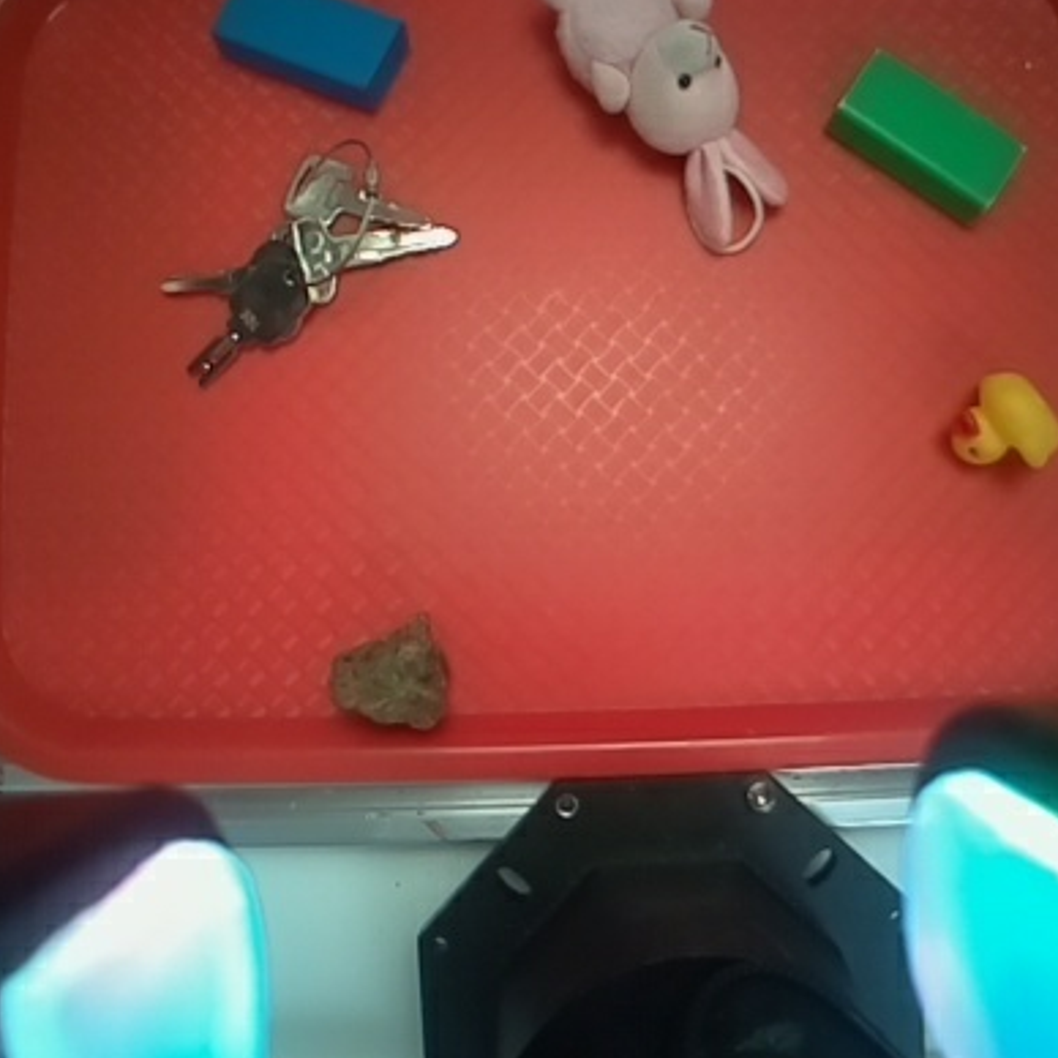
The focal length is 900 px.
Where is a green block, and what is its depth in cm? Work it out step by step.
Pixel: (931, 134)
Edges: (851, 87), (1005, 190)
Apparent size = √((1005 - 851)² + (190 - 87)²) = 185 px
True size ≈ 6.3 cm
Distance from the camera = focal length · true size / apparent size = 900 · 6.3 / 185 = 30.6 cm
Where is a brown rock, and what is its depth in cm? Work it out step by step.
Pixel: (391, 674)
Edges: (344, 712), (446, 661)
Apparent size = √((446 - 344)² + (712 - 661)²) = 114 px
True size ≈ 3.7 cm
Distance from the camera = focal length · true size / apparent size = 900 · 3.7 / 114 = 29.2 cm
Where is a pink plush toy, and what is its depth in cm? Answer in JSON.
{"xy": [661, 83], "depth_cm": 28.9}
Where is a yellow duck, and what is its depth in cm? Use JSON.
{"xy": [1004, 426], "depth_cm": 29.2}
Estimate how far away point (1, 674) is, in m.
0.29
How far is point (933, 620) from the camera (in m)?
0.30
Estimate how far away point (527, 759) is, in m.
0.28
